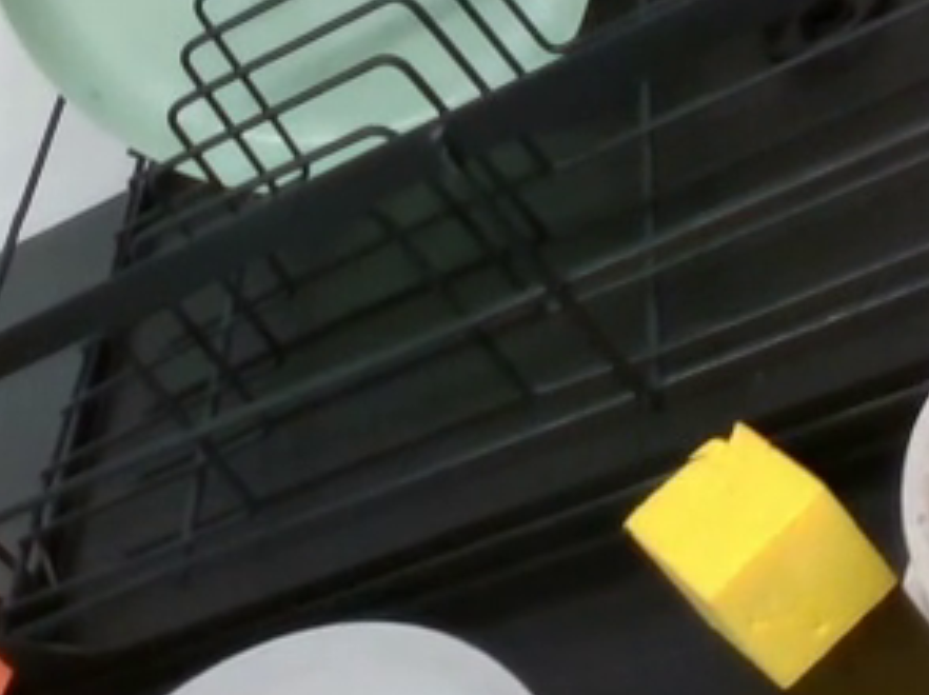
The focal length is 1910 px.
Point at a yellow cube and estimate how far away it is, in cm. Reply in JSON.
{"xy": [747, 532], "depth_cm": 42.2}
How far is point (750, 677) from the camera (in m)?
0.436
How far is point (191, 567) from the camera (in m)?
0.563
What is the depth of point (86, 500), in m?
0.620
